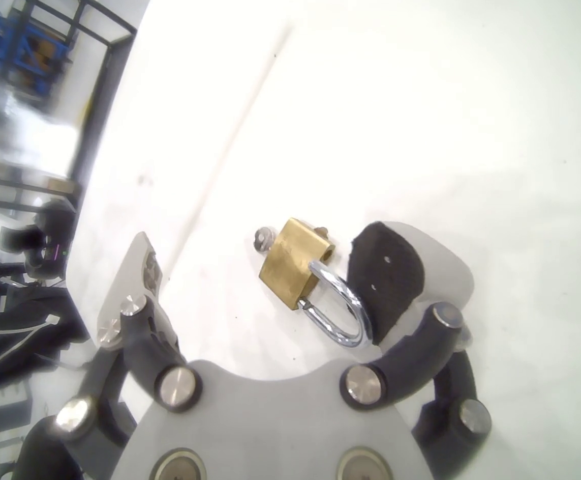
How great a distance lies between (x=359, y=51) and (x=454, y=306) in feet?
0.51

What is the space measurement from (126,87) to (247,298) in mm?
382

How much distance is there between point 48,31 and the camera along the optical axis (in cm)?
250.9

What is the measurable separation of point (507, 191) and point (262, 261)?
5.39 inches

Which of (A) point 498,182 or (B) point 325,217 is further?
(B) point 325,217

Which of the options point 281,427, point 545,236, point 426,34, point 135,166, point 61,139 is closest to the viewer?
point 281,427

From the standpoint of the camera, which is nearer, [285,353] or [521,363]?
[521,363]

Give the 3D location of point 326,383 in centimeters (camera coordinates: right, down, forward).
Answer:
(0.9, 3.6, 6.3)

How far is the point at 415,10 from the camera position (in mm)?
127

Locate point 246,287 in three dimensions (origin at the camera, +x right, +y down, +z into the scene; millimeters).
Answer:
(-31, 34, 178)

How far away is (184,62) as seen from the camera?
0.25 metres

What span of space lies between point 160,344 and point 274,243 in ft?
0.29

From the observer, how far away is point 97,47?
243.1 centimetres

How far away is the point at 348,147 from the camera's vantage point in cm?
14.4

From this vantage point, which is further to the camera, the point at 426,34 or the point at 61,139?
the point at 61,139

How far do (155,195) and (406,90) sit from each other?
0.812 ft

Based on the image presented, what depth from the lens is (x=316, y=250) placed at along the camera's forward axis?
0.458 feet

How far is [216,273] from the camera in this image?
0.643ft

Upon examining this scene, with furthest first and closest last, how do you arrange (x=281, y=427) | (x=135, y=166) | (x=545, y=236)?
(x=135, y=166) → (x=545, y=236) → (x=281, y=427)

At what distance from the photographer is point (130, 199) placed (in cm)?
28.6

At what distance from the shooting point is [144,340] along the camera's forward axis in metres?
0.07

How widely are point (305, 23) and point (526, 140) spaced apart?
16.5 cm

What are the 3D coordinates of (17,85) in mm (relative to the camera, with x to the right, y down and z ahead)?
(-3448, -1916, 2529)
